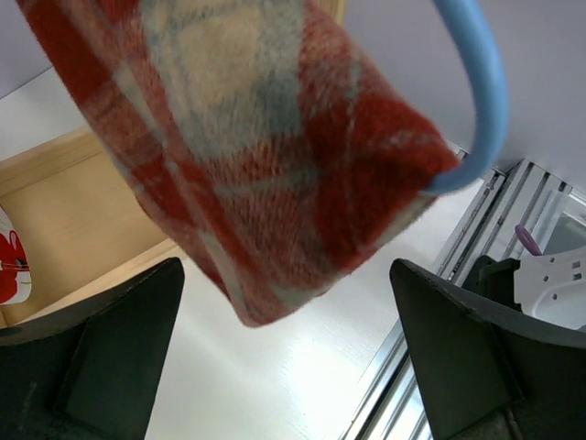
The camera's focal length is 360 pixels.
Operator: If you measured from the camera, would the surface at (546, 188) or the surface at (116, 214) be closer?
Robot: the surface at (116, 214)
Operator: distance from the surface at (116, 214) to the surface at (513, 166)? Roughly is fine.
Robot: 656 millimeters
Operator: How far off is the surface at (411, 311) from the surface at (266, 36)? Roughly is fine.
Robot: 104 millimeters
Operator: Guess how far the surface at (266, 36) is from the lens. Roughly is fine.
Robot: 72 millimeters
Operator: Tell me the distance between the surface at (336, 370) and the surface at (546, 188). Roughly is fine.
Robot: 462 millimeters
